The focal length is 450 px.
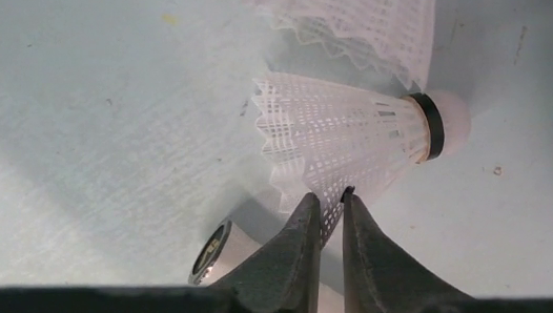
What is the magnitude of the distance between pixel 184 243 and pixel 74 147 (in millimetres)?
62

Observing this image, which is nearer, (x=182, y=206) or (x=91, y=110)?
(x=91, y=110)

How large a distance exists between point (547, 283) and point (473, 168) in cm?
9.0

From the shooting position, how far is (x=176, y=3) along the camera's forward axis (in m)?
0.166

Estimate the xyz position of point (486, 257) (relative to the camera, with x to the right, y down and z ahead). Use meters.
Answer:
(0.106, 0.052, 0.218)

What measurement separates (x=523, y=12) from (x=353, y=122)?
0.079 meters

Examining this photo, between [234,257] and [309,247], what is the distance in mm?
97

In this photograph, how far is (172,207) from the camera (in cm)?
20.6

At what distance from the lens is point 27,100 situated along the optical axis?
0.184m

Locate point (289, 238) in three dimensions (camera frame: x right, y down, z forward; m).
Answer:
(0.003, 0.018, 0.102)

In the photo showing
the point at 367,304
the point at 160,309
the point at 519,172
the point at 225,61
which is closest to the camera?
the point at 160,309

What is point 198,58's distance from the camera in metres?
0.175

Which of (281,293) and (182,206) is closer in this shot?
(281,293)

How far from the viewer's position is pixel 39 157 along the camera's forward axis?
19.5 cm

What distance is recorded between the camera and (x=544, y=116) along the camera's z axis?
182mm

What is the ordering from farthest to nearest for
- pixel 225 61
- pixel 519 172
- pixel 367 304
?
pixel 519 172 → pixel 225 61 → pixel 367 304

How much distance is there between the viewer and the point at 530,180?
0.197 m

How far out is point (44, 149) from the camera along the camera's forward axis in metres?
0.193

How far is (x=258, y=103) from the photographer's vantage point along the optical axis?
17.9 cm

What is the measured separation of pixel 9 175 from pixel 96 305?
18.9 cm

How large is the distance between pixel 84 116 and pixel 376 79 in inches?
4.52

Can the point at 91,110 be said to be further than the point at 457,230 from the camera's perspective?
No

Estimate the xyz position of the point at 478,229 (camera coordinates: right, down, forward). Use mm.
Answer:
(98, 36, 210)
